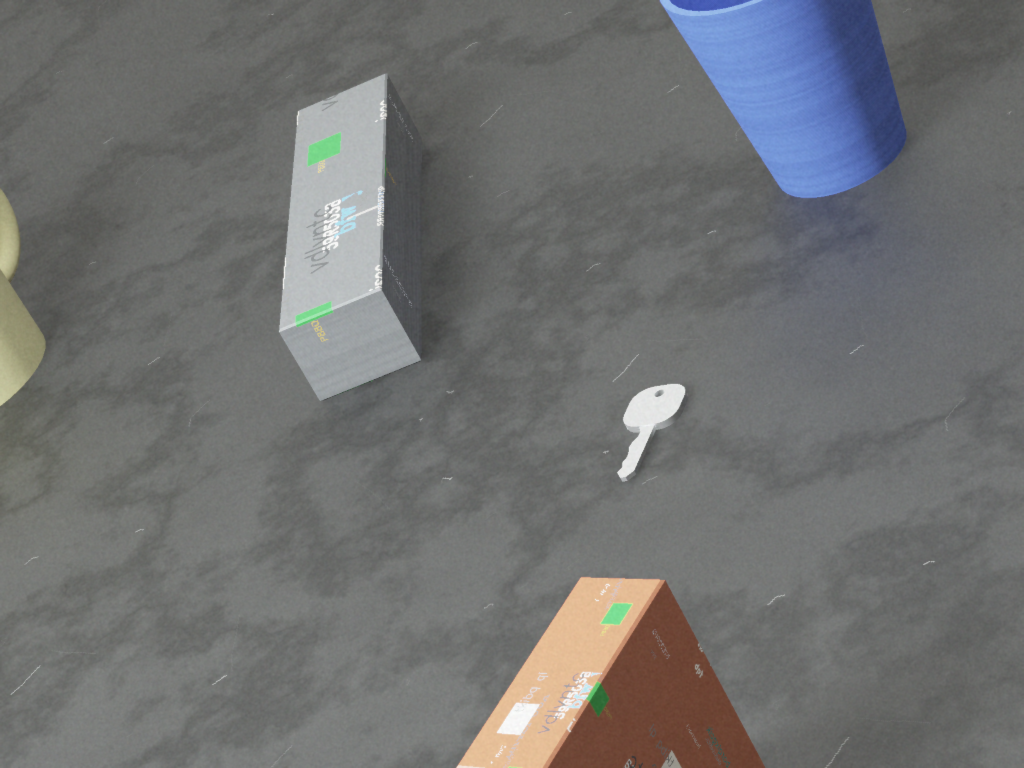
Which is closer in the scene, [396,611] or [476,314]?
[396,611]

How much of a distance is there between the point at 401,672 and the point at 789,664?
0.15 metres

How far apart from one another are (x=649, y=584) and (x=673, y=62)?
0.48 meters

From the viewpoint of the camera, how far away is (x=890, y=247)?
1.00m

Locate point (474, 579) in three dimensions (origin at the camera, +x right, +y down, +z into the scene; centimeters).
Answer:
(-1.3, 6.6, 94.3)

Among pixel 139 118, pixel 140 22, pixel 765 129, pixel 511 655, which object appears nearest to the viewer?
pixel 511 655

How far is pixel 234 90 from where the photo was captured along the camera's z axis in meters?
1.37

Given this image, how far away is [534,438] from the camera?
99.7 centimetres

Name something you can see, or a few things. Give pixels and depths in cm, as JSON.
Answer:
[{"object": "box", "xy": [354, 240], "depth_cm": 110.0}]

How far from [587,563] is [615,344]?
128 mm

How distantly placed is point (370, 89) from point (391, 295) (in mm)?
169

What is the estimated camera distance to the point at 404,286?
3.596 feet

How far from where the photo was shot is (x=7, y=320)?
1.21 m

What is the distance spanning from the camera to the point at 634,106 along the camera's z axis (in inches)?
46.09

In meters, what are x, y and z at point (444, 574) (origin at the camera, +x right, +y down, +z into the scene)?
(-0.023, 0.065, 0.953)

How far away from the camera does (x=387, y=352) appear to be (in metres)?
1.07

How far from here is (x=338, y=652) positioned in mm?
943

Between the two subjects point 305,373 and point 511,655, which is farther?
point 305,373
